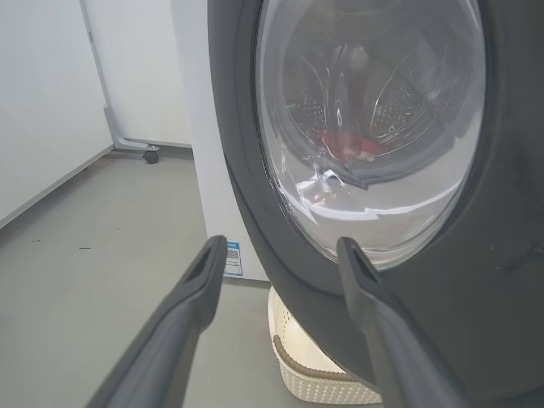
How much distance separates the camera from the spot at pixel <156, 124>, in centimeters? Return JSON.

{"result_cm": 108.0}

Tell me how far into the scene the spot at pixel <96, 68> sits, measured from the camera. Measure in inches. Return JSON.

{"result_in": 38.4}

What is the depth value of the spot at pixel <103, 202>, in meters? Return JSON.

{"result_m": 0.922}

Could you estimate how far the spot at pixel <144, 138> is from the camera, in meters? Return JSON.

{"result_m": 1.126}

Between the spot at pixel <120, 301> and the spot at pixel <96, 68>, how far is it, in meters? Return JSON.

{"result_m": 0.834}

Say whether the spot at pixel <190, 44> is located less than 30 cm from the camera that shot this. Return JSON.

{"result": false}

